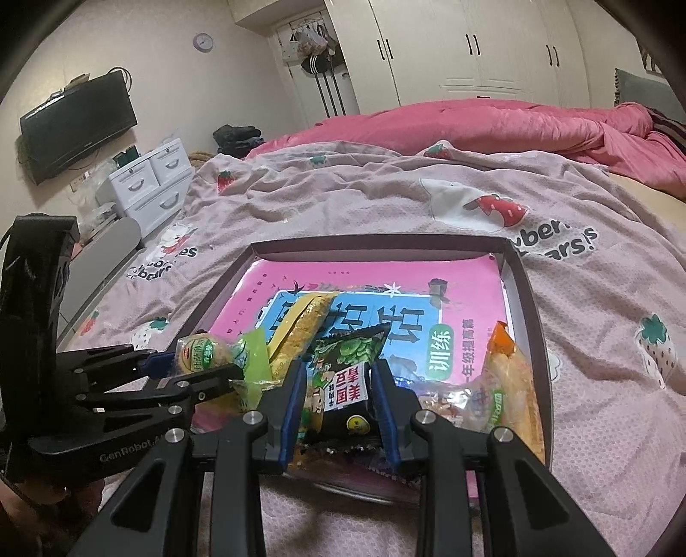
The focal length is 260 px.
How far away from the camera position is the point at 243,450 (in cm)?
6.1

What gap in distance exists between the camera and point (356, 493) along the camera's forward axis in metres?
0.103

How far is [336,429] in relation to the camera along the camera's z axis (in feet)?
0.371

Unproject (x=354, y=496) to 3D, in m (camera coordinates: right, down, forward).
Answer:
(0.007, 0.096, 0.101)

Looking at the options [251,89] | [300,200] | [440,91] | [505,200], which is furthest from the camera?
[251,89]

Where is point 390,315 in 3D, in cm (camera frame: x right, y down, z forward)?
(4.3, 1.3, 22.1)

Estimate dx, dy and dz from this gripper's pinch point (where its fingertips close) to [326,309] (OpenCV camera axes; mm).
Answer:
(-13, -29, 83)

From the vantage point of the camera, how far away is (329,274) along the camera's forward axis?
0.927 ft

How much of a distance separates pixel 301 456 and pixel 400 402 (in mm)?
76

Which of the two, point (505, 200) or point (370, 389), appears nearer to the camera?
point (370, 389)

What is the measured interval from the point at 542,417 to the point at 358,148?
59.6cm

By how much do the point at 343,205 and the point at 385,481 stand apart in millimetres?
357

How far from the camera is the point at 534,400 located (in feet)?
0.310

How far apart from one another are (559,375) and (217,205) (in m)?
0.657

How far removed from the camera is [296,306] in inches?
8.26

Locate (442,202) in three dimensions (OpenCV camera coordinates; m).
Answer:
(0.135, -0.128, 0.312)

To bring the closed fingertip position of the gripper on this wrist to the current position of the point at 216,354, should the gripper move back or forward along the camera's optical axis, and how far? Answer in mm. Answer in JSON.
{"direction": "forward", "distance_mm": 27}

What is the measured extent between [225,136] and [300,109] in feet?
5.003

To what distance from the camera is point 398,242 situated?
10.39 inches

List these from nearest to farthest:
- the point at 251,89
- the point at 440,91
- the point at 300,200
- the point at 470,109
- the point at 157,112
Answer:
1. the point at 300,200
2. the point at 470,109
3. the point at 157,112
4. the point at 440,91
5. the point at 251,89

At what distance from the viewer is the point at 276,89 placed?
2336 millimetres

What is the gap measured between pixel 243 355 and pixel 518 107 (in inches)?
56.95

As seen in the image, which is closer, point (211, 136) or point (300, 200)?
point (300, 200)

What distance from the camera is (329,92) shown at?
2458 millimetres

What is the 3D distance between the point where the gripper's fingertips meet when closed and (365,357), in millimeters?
14

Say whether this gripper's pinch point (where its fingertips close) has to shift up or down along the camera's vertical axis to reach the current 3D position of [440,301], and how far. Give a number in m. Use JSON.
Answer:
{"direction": "up", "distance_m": 0.034}

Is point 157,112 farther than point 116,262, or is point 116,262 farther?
point 157,112
